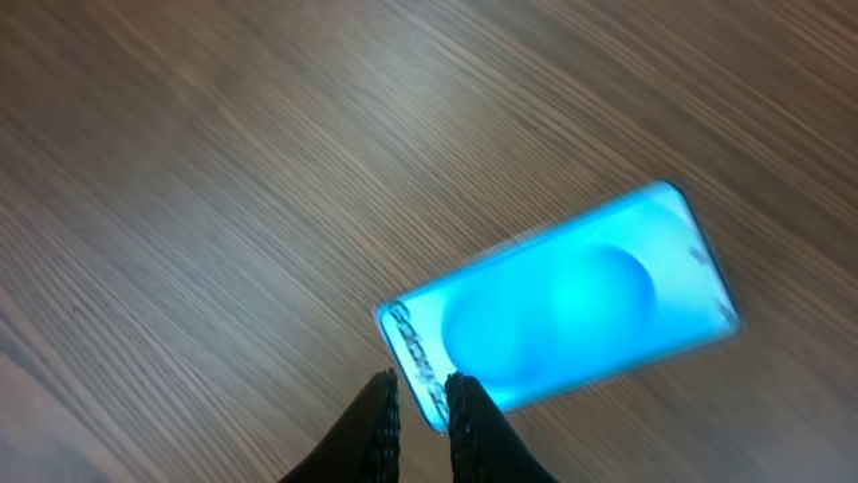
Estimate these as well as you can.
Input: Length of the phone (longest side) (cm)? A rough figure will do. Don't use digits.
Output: fifteen centimetres
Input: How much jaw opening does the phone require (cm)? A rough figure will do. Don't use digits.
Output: seven centimetres
